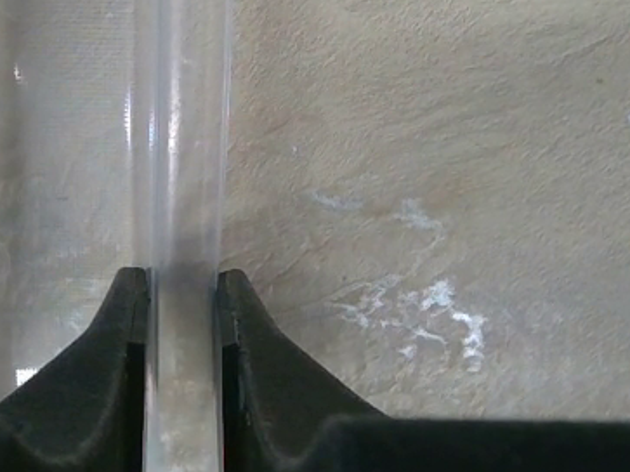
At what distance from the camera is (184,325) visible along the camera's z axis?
15.8 cm

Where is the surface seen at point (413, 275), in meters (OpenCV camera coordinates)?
(0.019, 0.008, 0.158)

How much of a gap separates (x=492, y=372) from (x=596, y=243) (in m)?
0.03

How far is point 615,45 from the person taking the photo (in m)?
0.15

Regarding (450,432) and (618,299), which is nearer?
(450,432)

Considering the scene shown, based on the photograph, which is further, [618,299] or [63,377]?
[618,299]

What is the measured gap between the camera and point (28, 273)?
0.15 meters

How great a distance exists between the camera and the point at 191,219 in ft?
0.49

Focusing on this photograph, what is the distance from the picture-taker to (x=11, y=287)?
0.15 meters

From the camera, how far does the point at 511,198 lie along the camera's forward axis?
155mm

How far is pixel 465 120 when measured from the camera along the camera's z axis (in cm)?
15.0

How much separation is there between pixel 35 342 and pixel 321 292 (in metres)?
0.06

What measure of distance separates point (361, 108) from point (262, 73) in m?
0.02

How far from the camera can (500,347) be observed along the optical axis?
0.16m

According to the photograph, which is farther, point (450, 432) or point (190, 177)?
point (190, 177)

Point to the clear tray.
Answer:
(183, 39)

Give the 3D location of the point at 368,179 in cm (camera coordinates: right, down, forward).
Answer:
(1.0, -1.1, 15.2)
